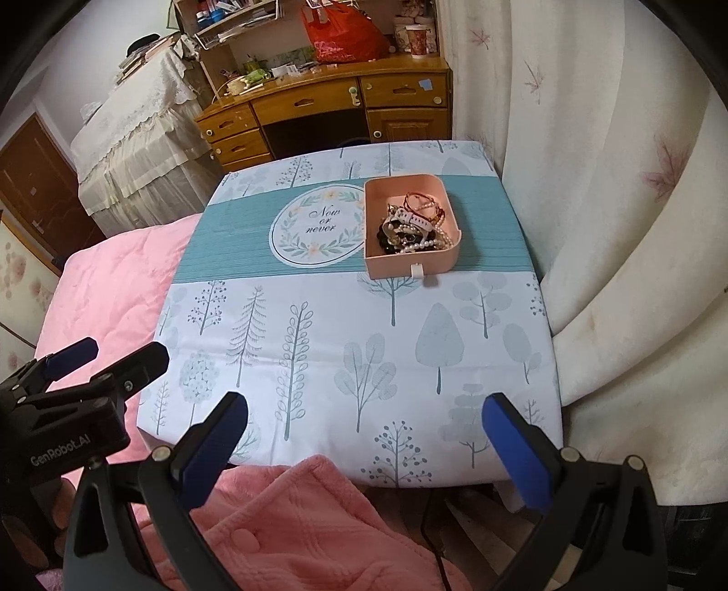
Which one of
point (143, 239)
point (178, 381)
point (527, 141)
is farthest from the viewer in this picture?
point (143, 239)

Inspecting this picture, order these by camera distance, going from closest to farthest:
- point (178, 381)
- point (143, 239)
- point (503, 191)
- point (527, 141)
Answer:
point (527, 141)
point (178, 381)
point (503, 191)
point (143, 239)

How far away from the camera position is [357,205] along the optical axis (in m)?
0.47

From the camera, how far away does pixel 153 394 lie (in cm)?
37.1

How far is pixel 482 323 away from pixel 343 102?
3.476 feet

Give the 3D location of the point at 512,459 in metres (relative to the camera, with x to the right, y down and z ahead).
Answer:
(0.051, 0.051, 0.077)

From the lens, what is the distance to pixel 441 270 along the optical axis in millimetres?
373

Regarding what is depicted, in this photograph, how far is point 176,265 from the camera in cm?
69.0

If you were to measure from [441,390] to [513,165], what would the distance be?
1.295 ft

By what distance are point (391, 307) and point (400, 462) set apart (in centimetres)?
19.7

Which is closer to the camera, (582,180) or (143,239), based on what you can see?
(582,180)

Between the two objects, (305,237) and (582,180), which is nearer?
(582,180)

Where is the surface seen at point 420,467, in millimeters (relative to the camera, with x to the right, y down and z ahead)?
(62, 172, 274)

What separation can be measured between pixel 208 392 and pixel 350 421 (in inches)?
8.73

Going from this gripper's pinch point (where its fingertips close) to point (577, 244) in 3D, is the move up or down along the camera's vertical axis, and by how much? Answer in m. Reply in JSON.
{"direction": "up", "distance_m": 0.115}

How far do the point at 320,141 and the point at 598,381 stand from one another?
166.4cm

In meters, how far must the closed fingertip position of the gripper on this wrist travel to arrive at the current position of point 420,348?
0.22

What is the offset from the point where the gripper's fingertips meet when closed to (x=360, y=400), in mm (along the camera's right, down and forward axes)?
(-7, 68, 191)

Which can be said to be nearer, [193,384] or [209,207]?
[193,384]

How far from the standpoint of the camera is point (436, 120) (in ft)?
2.98

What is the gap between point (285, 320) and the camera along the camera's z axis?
0.39 metres

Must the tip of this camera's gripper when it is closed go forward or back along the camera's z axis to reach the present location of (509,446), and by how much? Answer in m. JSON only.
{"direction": "back", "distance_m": 0.050}

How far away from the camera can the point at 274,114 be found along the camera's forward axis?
0.95m

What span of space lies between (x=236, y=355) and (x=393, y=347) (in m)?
0.23

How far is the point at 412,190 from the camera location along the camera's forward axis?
449mm

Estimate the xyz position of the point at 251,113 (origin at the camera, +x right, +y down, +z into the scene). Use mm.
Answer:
(-516, -905, 945)

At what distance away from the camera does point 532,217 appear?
0.37 metres
